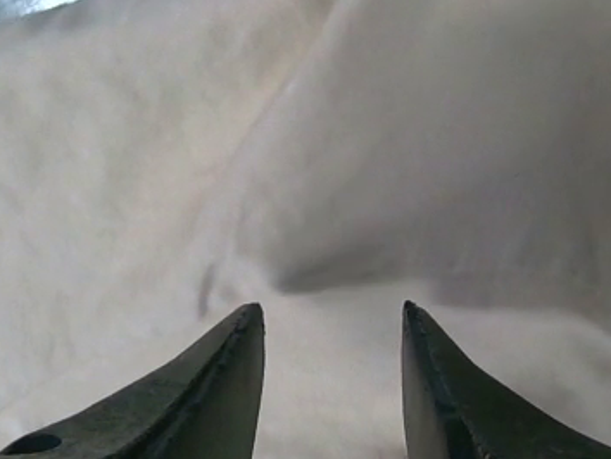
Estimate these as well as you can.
Give me the range from the camera to pixel (585, 326).
[a] 7.4 centimetres
[b] 14.6 centimetres
[c] 28.9 centimetres
=> [b] 14.6 centimetres
If I'm looking through this camera, how far away is pixel (277, 0)?
[a] 13.8 centimetres
[b] 7.8 centimetres
=> [a] 13.8 centimetres
Tell me which of pixel (135, 76) and pixel (126, 299) is more distant from the lens.
[a] pixel (135, 76)
[b] pixel (126, 299)
=> [b] pixel (126, 299)
I'd like the distance from the camera to pixel (453, 325).
[a] 3.7 centimetres
[b] 7.6 centimetres
[c] 15.6 centimetres
=> [c] 15.6 centimetres
